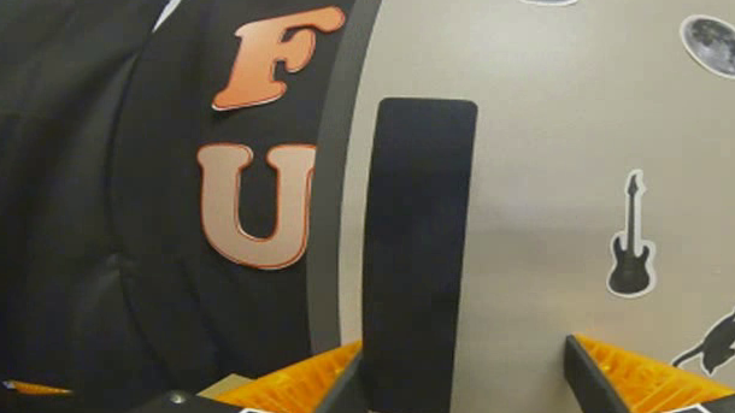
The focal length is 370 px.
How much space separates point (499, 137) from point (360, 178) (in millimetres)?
71

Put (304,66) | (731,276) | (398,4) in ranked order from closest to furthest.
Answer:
(731,276)
(398,4)
(304,66)

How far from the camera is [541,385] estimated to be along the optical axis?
0.484 ft

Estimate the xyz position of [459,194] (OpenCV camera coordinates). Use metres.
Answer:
(0.032, -0.005, 0.125)

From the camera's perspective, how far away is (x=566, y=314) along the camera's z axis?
0.146 metres

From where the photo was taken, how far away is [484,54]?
0.168 meters

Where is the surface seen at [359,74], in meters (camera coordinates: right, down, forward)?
(-0.008, -0.082, 0.190)

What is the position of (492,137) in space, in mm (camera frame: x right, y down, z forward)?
(58, -37, 163)

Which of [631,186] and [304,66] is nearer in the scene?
[631,186]

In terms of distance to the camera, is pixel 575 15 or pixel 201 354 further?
pixel 201 354

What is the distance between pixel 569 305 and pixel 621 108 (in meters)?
0.115

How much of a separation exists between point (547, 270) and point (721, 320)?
0.377 ft

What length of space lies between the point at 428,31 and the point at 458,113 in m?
0.090

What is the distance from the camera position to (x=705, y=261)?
12.1 cm

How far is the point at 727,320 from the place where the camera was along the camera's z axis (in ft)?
0.366

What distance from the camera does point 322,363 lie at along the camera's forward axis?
0.426ft

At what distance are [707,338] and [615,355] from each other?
8.6 centimetres

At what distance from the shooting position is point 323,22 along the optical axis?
0.545 m

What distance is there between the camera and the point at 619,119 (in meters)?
0.143

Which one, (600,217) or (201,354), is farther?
(201,354)

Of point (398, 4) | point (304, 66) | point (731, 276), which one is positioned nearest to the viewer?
point (731, 276)

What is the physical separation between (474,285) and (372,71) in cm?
13.7

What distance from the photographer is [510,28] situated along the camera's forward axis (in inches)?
6.48
